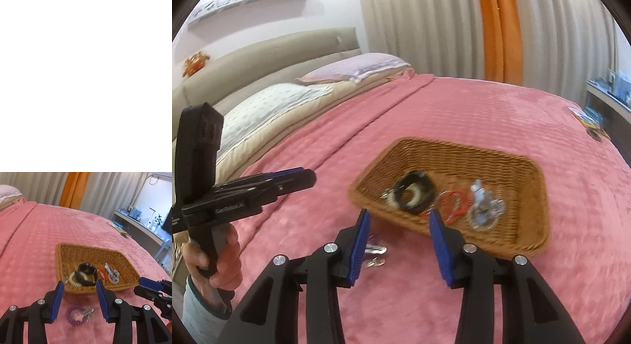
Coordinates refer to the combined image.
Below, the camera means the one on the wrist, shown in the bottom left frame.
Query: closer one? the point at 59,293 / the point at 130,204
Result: the point at 59,293
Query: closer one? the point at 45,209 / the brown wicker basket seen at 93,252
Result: the brown wicker basket seen at 93,252
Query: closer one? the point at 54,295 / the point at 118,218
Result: the point at 54,295
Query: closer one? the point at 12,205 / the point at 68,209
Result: the point at 12,205
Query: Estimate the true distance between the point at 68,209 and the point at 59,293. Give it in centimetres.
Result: about 132.3 centimetres
